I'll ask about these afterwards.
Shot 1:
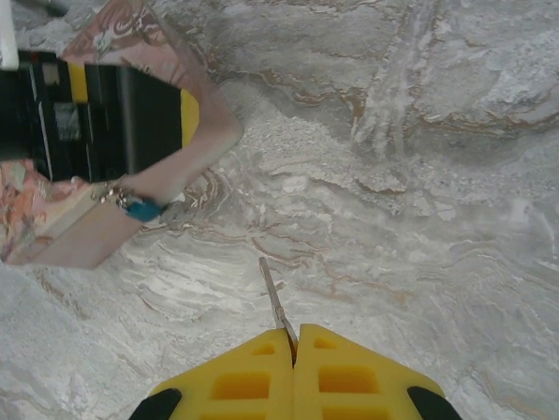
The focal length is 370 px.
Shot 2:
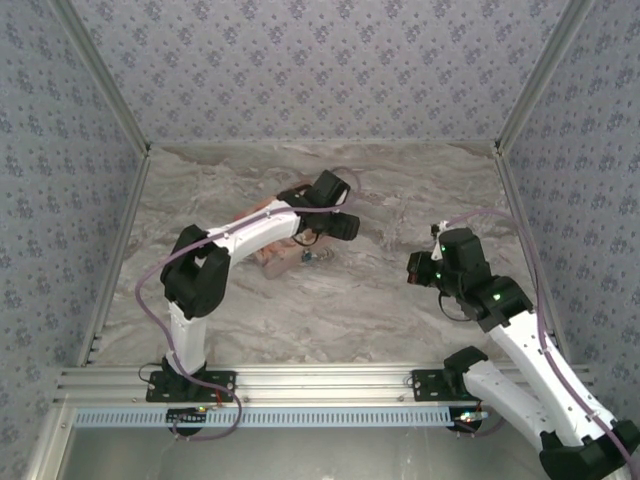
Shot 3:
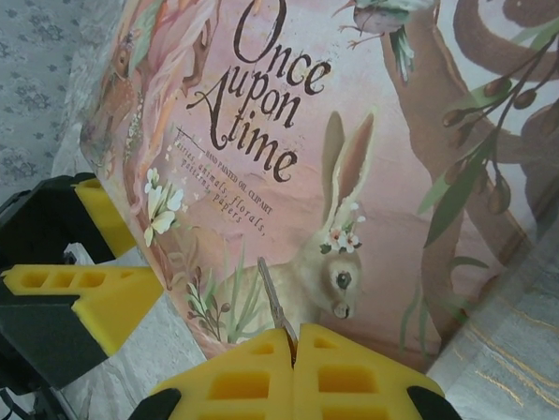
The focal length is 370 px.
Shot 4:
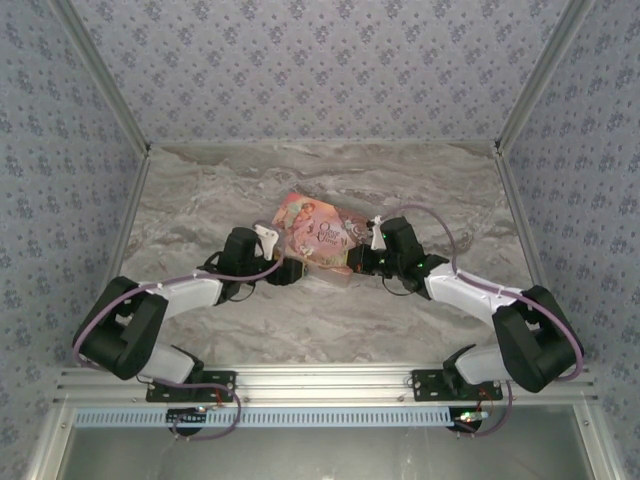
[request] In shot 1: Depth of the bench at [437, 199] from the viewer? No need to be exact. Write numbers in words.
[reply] ten inches
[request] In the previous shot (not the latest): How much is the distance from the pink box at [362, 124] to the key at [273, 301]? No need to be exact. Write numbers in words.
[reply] two inches
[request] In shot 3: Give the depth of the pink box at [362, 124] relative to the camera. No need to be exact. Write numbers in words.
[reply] four inches
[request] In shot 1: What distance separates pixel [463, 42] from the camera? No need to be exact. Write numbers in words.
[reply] eleven inches
